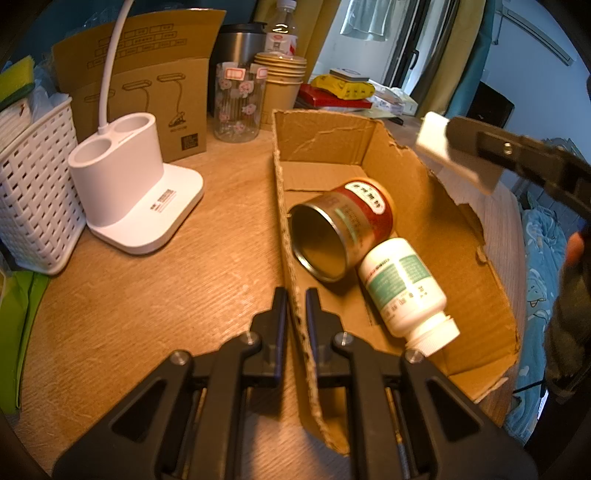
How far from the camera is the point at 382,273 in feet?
0.418

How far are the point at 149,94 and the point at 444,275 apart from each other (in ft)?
0.991

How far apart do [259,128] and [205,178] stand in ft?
0.394

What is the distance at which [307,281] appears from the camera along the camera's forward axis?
0.500 ft

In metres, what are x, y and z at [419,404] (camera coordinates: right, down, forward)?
(0.036, 0.047, 0.044)

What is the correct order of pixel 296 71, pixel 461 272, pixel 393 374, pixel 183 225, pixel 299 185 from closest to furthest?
pixel 393 374 < pixel 461 272 < pixel 183 225 < pixel 299 185 < pixel 296 71

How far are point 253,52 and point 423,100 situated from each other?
108.6 centimetres

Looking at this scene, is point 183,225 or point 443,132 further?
point 183,225

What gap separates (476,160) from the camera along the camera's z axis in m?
0.087

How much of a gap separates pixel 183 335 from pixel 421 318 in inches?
5.51

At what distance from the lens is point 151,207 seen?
0.161 meters

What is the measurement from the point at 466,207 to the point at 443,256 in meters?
0.041

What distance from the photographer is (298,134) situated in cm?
22.9

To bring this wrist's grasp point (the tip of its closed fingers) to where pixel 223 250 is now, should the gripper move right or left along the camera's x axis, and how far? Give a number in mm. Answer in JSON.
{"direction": "left", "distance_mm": 52}

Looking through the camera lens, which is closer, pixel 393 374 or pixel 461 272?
pixel 393 374

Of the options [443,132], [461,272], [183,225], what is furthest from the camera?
[183,225]

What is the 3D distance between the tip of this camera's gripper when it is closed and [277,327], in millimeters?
47

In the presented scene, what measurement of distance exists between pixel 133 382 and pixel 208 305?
75 mm

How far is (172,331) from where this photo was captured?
0.389 ft

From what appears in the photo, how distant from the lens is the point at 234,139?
0.875 ft

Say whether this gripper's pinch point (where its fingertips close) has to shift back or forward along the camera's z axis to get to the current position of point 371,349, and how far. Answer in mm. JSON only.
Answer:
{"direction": "back", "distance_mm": 61}

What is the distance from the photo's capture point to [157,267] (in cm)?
14.3

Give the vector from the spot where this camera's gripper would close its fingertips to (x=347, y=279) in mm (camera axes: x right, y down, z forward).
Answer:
(40, -5, 30)

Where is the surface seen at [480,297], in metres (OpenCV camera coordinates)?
(0.121, 0.038, 0.106)

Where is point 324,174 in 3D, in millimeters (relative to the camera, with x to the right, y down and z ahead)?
(35, -71, 243)

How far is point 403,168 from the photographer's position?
7.43 inches

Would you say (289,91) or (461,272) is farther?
(289,91)
